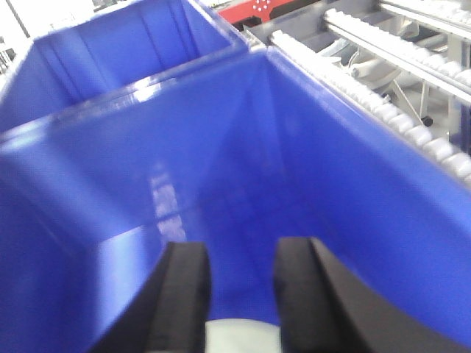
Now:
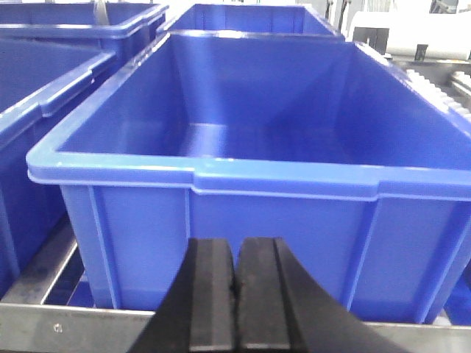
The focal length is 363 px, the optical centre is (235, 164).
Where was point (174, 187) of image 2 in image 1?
out of view
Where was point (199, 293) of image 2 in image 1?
on the gripper
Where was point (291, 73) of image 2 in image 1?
[196, 127]
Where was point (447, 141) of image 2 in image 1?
out of view
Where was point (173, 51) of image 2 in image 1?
[3, 174]
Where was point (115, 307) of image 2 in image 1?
out of view
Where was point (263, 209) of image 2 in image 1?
out of view
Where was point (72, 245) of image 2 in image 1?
out of view
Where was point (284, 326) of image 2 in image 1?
on the gripper
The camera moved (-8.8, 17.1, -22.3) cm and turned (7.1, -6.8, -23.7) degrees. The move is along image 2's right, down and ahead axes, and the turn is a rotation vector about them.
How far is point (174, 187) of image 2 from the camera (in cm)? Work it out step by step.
Same point in image 1: out of view, so can't triangulate
Estimated depth ≈ 25.6 cm
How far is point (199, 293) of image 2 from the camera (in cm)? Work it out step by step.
Same point in image 1: it moves with the camera, so can't triangulate
Estimated depth ≈ 8.3 cm
